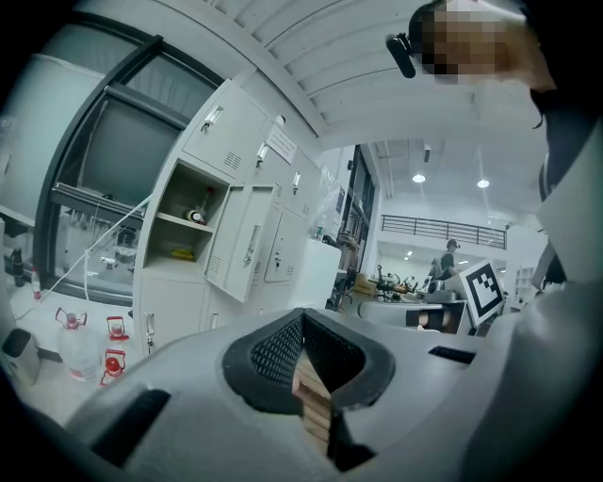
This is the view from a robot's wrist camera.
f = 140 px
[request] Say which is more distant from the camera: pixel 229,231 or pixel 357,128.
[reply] pixel 357,128
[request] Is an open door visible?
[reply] yep
